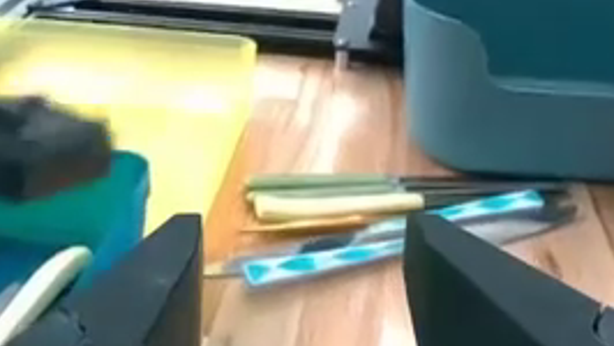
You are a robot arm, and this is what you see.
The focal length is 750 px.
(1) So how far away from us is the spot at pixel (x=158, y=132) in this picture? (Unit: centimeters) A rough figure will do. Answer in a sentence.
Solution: The spot at pixel (x=158, y=132) is at a depth of 58 centimeters.
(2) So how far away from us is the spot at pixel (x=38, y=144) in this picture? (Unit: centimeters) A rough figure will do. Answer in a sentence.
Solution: The spot at pixel (x=38, y=144) is at a depth of 20 centimeters.
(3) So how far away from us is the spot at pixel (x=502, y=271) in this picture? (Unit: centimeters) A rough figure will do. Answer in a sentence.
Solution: The spot at pixel (x=502, y=271) is at a depth of 9 centimeters.
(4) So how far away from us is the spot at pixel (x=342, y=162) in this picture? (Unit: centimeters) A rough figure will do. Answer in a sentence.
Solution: The spot at pixel (x=342, y=162) is at a depth of 56 centimeters.
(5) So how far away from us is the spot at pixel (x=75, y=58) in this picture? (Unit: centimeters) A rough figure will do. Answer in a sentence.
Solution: The spot at pixel (x=75, y=58) is at a depth of 62 centimeters.
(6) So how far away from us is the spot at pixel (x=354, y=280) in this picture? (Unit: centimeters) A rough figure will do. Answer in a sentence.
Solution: The spot at pixel (x=354, y=280) is at a depth of 44 centimeters.
